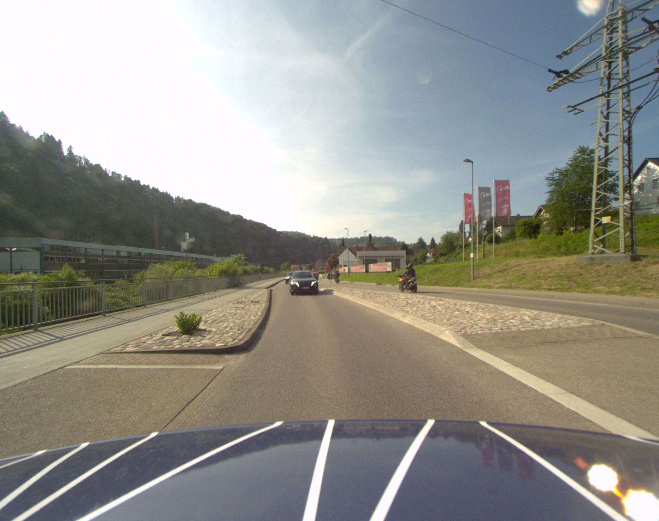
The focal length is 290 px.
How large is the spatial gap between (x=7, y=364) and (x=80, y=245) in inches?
3502

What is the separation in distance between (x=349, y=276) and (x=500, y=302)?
115ft

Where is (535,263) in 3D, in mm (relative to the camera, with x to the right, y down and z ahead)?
(12521, 192, 17799)

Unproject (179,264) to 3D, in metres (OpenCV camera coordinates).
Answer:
(-39.47, 1.20, 77.98)

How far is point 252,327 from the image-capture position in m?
8.34

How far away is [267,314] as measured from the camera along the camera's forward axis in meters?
11.3

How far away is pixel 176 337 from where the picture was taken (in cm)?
741

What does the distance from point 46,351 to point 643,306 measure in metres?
15.9

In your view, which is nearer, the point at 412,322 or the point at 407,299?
the point at 412,322

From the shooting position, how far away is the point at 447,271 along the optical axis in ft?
76.8

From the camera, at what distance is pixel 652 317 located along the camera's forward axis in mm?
7707

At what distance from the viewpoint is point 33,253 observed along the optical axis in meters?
64.0

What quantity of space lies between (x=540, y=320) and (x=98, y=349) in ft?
33.3

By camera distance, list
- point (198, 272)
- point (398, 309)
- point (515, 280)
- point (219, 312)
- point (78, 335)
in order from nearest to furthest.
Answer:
point (78, 335) < point (398, 309) < point (219, 312) < point (515, 280) < point (198, 272)

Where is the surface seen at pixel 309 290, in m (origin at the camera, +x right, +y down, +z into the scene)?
(-1.30, 2.00, 19.29)

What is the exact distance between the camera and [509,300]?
41.7ft

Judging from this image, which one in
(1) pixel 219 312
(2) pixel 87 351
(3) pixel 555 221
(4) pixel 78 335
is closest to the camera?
(2) pixel 87 351

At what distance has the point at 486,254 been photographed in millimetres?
69318

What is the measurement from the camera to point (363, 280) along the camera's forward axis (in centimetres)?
3721

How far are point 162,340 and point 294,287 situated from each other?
41.4 ft

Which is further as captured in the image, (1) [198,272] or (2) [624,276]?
(1) [198,272]

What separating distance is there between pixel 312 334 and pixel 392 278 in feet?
76.5
